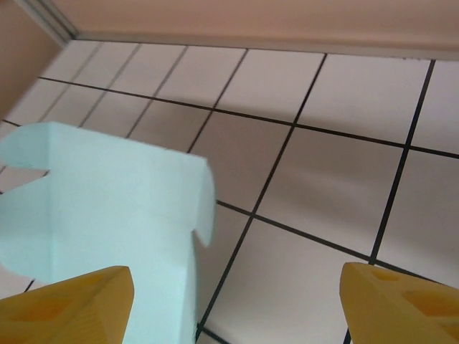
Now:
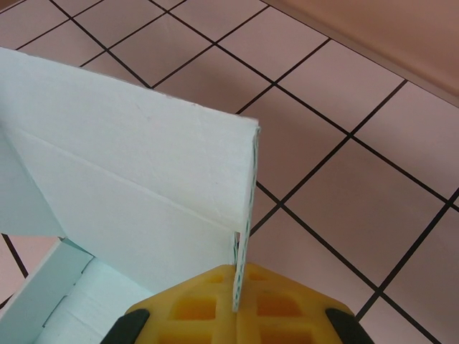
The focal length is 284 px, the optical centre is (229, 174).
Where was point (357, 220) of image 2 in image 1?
[328, 200]
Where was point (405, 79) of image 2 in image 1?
[324, 53]
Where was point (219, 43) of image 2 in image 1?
[156, 95]
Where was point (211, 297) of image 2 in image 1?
on the gripper
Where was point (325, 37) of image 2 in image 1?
[243, 49]
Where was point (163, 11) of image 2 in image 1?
[103, 91]
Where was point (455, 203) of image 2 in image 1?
[412, 144]
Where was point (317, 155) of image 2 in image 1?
[271, 155]
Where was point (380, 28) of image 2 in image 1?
[285, 21]
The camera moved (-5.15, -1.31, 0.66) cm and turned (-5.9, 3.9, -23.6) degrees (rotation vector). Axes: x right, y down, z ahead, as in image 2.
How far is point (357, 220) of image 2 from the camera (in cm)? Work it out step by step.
In image 1: (328, 200)
Lens distortion: small
Corrected for the turn = (328, 200) rotated by (5.9, -3.9, 23.6) degrees = (294, 204)
Parallax in x = 294 - 357 = -63 px
Pixels from centre = 294 - 229 = 65 px
Depth = (focal length * move right - pixels from centre * move ahead) / parallax = (284 * (-5.15) - 65 * 0.66) / (-63) = (-1462.6 - 42.9) / (-63) = -1505.5 / (-63) = 23.9 cm
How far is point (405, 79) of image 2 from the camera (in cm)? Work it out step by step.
In image 1: (324, 53)
Lens distortion: small
Corrected for the turn = (324, 53) rotated by (5.9, -3.9, 23.6) degrees = (354, 67)
Parallax in x = 354 - 405 = -51 px
Pixels from centre = 354 - 229 = 125 px
Depth = (focal length * move right - pixels from centre * move ahead) / parallax = (284 * (-5.15) - 125 * 0.66) / (-51) = (-1462.6 - 82.5) / (-51) = -1545.1 / (-51) = 30.3 cm
